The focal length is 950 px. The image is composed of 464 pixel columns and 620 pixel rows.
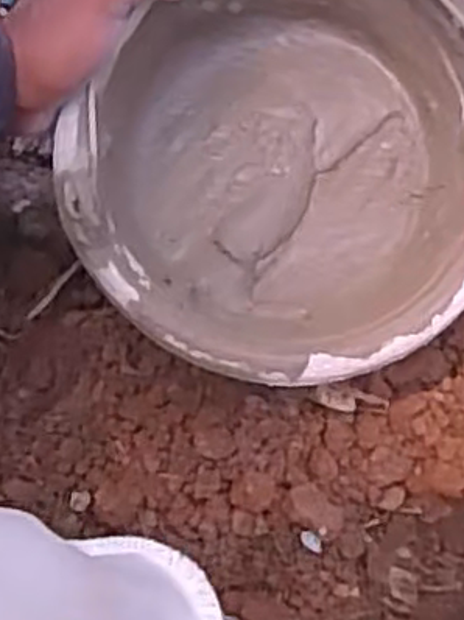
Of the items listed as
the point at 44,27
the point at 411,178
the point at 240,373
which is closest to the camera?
the point at 44,27

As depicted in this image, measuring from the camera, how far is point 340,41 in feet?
1.918

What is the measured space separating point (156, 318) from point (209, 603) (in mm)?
223

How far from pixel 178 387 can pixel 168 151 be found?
5.84 inches

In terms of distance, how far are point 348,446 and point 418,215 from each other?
0.147 m

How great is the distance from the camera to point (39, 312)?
681 millimetres

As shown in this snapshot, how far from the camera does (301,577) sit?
0.579m

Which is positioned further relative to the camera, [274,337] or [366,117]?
[366,117]

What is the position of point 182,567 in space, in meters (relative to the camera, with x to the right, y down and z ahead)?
(-0.014, 0.073, 0.281)

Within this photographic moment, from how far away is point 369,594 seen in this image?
595 mm

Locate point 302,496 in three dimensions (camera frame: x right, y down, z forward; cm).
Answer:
(4.2, 10.8, 57.2)

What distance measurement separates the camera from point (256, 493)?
0.573m

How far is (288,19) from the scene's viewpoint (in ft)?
1.911

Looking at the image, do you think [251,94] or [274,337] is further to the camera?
[251,94]

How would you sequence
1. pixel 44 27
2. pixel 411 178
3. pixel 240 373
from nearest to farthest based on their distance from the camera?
pixel 44 27, pixel 240 373, pixel 411 178

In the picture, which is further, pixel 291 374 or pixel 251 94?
pixel 251 94

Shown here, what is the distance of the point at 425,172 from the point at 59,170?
225 mm

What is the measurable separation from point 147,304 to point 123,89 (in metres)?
0.127

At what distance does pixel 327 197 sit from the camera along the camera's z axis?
575mm

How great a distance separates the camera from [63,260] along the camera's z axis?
0.685 metres

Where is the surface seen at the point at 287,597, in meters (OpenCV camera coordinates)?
(0.032, 0.166, 0.578)

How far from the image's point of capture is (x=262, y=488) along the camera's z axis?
0.575m

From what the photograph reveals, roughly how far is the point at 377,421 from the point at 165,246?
0.171 m
